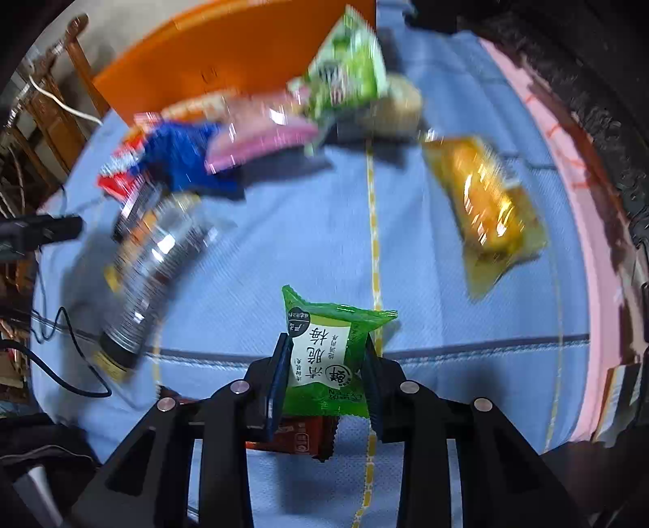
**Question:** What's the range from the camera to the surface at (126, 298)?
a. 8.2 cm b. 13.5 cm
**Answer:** b

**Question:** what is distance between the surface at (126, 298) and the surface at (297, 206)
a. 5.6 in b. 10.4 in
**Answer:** a

